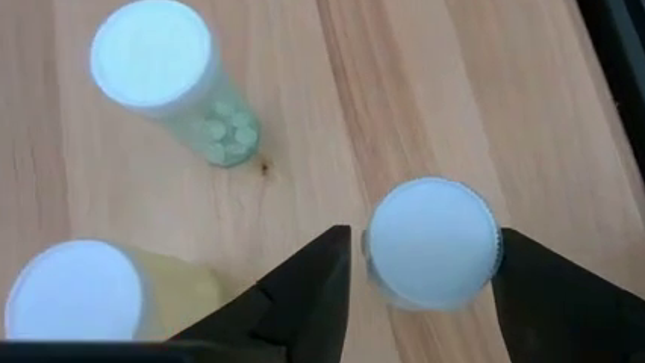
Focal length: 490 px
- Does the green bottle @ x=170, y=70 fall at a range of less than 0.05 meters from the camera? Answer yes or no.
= No.
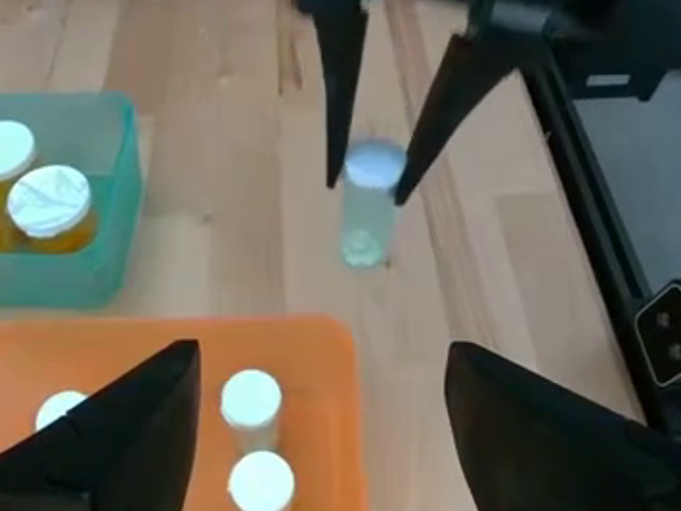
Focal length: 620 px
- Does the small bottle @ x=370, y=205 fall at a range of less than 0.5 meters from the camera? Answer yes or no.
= Yes.
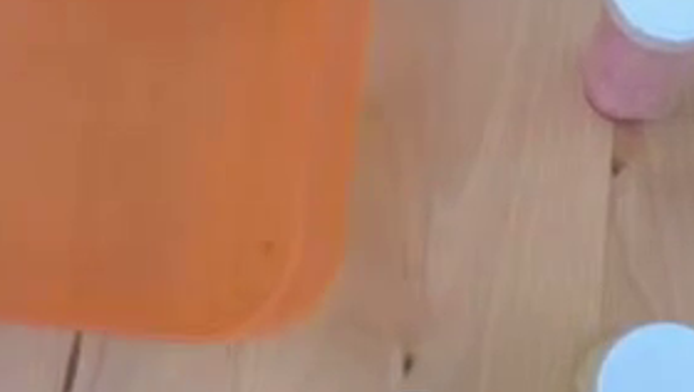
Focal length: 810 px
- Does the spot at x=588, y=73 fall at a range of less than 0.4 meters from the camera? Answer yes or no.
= Yes.
